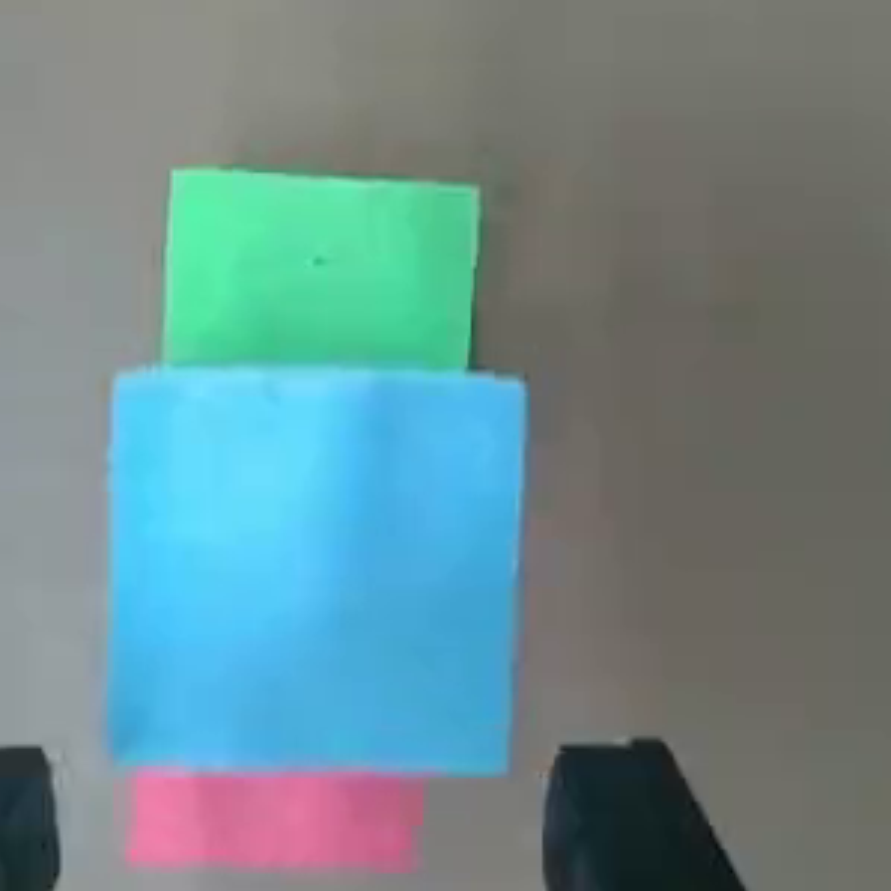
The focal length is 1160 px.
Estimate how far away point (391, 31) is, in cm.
28.0
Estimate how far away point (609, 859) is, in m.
0.111
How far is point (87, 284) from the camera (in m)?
0.281
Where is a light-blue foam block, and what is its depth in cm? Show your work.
Position in the image: (311, 517)
Opposite edges: (112, 567), (518, 572)
Size in the image = √((518 − 112)² + (572 − 567)²) = 406 px
Actual size ≈ 6.2 cm
Depth = focal length × actual size ÷ size in the image = 1160 × 6.2 ÷ 406 = 17.7 cm
